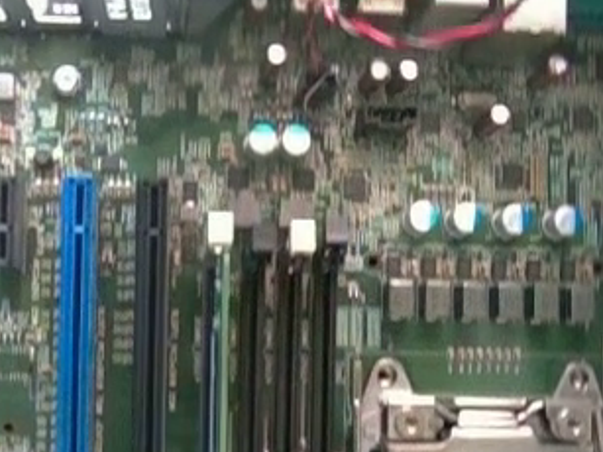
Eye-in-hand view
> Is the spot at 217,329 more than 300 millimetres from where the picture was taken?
No.
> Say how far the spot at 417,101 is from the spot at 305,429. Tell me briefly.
That's roughly 100 millimetres.
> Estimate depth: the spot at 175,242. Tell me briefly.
I'd estimate 218 millimetres.
